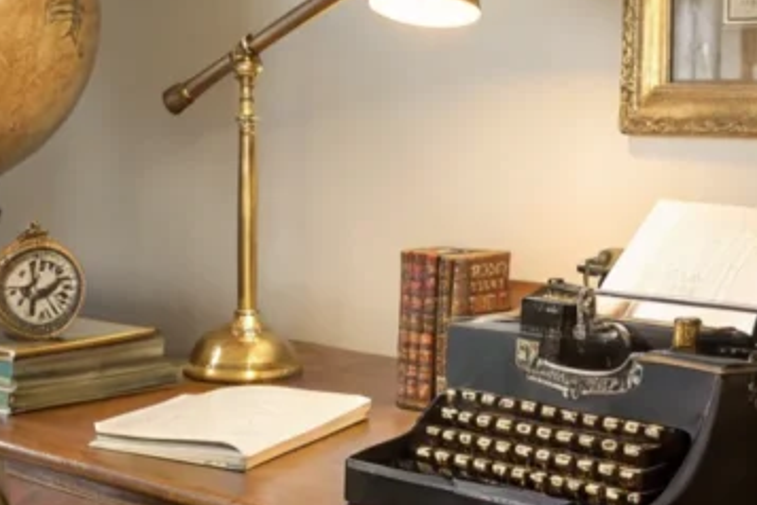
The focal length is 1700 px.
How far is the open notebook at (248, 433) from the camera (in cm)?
235.2
